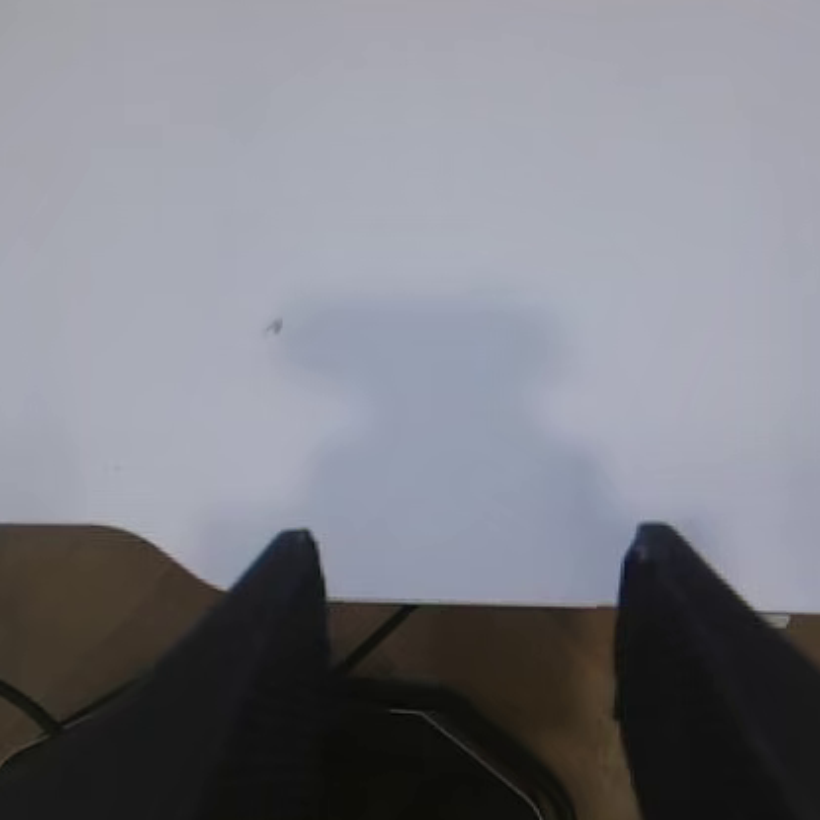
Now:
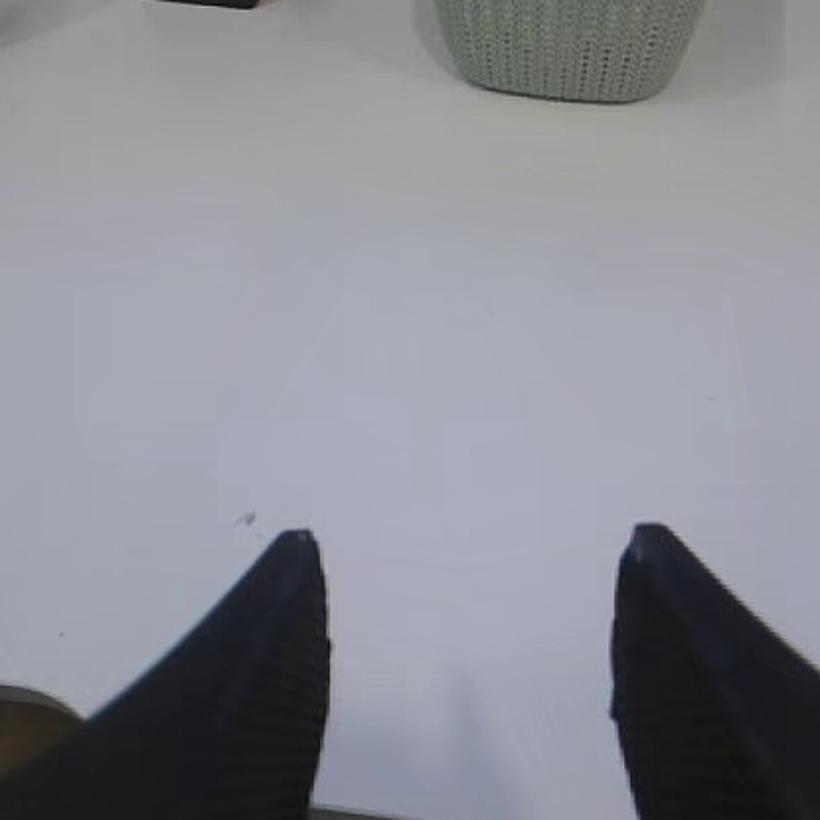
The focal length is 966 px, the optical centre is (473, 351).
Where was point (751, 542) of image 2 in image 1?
[810, 286]
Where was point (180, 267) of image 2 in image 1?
[141, 39]
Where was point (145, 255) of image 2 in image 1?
[99, 30]
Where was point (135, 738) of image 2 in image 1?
on the gripper
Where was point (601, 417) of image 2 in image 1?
[636, 161]
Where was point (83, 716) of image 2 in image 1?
[158, 545]
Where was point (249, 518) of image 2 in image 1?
[275, 329]
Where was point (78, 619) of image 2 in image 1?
[129, 453]
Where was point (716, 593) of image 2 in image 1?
on the gripper
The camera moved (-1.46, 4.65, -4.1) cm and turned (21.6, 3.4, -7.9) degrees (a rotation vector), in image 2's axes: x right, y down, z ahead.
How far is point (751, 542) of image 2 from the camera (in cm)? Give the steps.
Match in image 1: (810, 286)
Lens distortion: small
With the camera's turn undone = (810, 286) rotated by (-21.6, -3.4, 7.9) degrees = (743, 703)
Disparity in y = 703 − 542 = 161 px
Pixels from centre = 703 − 351 = 352 px
Depth = (focal length × move down − pixels from centre × move ahead) / disparity = (966 × 4.65 − 352 × (-4.1)) / 161 = (4491.9 − (-1443.2)) / 161 = 5935.1 / 161 = 36.9 cm
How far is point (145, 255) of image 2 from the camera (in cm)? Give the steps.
Match in image 1: (99, 30)
Lens distortion: small
With the camera's turn undone = (99, 30) rotated by (-21.6, -3.4, 7.9) degrees = (78, 352)
Disparity in y = 352 − 255 = 97 px
Pixels from centre = 352 − 351 = 1 px
Depth = (focal length × move down − pixels from centre × move ahead) / disparity = (966 × 4.65 − 1 × (-4.1)) / 97 = (4491.9 − (-4.1)) / 97 = 4496 / 97 = 46.4 cm
